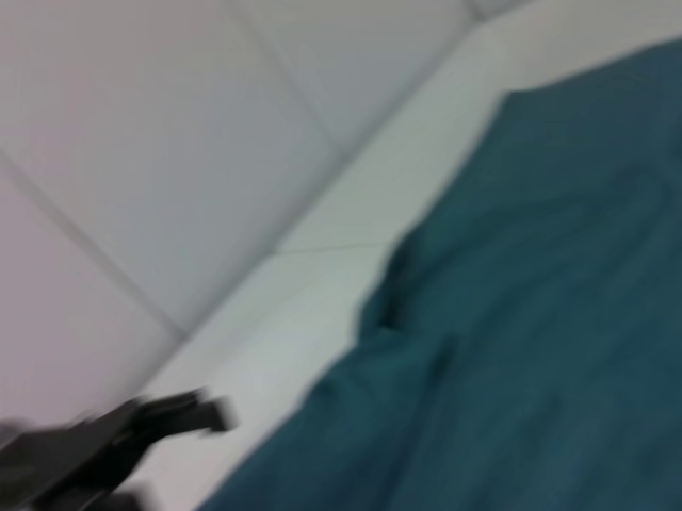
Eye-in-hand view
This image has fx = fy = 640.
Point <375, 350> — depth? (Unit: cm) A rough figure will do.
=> I'd say 54 centimeters.
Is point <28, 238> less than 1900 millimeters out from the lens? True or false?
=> true
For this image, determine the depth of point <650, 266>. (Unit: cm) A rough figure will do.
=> That's 42 centimeters.
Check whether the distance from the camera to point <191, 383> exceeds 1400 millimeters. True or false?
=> false
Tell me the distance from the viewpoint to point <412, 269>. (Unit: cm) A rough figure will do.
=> Close to 61 centimeters.
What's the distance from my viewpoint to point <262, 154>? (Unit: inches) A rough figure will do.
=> That's 40 inches.
